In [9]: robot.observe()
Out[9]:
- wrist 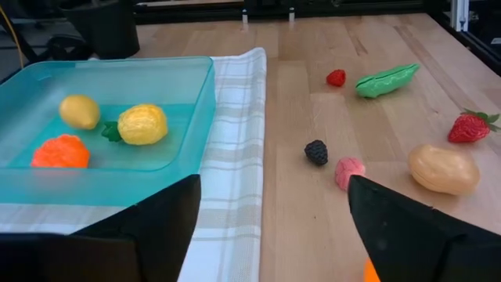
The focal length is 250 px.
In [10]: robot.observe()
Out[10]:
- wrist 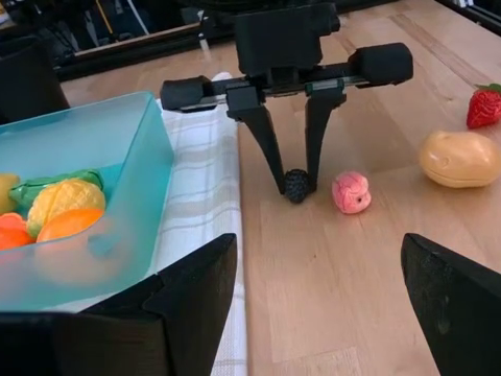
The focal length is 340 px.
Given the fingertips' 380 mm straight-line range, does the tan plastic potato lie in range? Yep
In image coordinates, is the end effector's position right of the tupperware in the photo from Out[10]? Yep
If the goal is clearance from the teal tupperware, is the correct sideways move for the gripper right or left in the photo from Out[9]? right
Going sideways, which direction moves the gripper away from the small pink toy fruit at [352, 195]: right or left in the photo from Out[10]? left
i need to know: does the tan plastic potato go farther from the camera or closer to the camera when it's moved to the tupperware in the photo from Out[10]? farther
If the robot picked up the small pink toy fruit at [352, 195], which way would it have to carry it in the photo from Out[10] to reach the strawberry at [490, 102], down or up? up
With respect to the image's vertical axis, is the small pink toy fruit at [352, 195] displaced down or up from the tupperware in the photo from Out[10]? down
